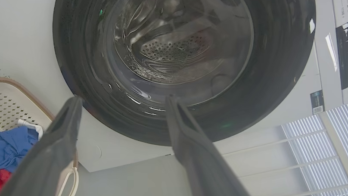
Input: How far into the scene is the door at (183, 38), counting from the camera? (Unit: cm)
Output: Approximately 48.6 centimeters
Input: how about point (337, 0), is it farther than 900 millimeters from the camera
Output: No
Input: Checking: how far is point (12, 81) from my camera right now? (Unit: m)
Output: Approximately 0.404 meters
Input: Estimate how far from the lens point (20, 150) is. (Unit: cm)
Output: Approximately 41.3 centimeters
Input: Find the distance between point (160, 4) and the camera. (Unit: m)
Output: Approximately 0.436 meters
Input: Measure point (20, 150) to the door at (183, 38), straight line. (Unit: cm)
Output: Approximately 44.1 centimeters
